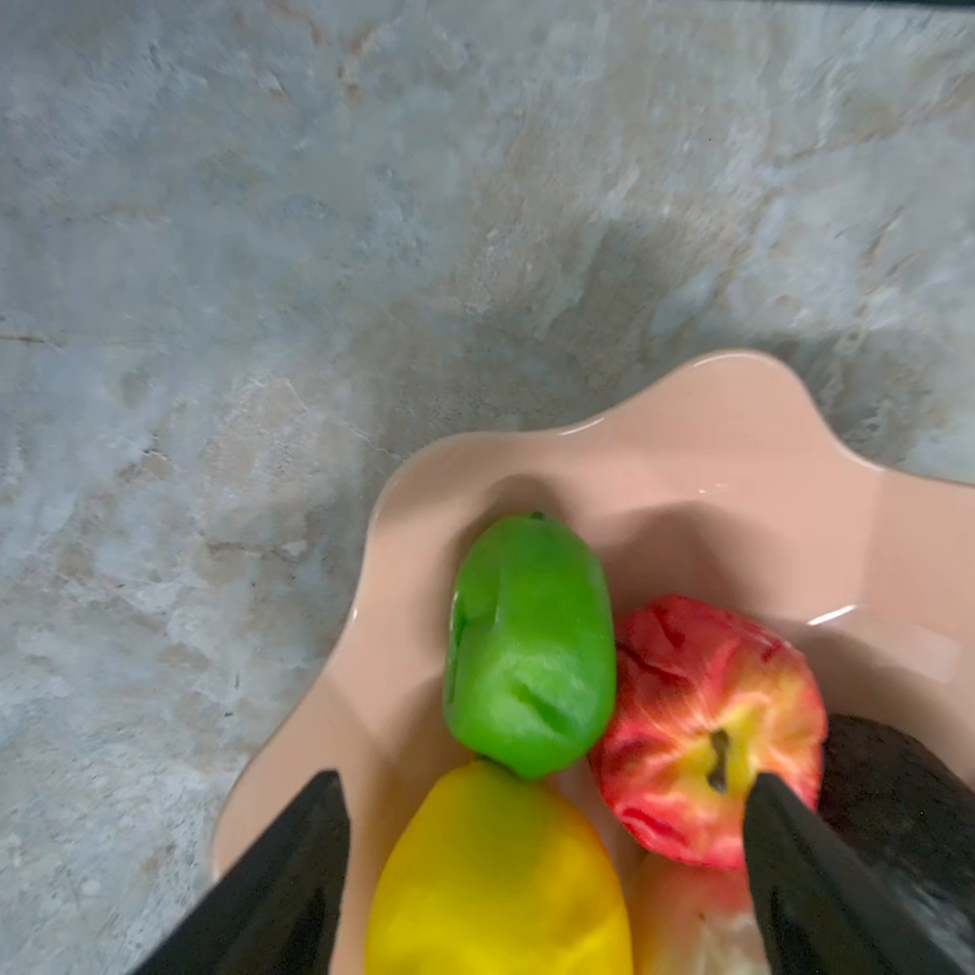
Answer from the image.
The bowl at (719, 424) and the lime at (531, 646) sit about 8.3 cm from each other.
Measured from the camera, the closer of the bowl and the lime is the lime.
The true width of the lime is 4.4 cm.
